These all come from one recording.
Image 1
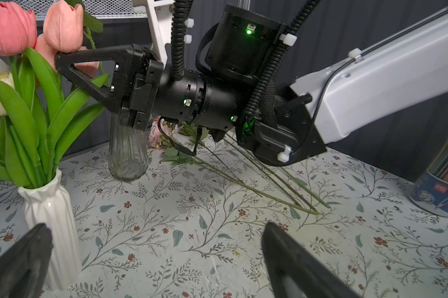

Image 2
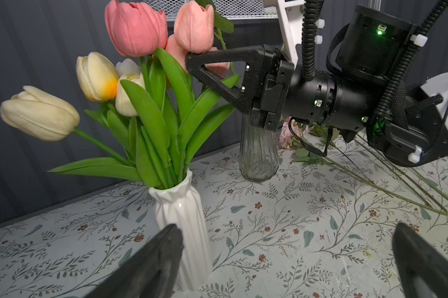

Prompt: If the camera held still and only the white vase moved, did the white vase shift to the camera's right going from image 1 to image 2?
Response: Yes.

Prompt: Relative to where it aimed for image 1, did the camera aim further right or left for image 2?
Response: Left.

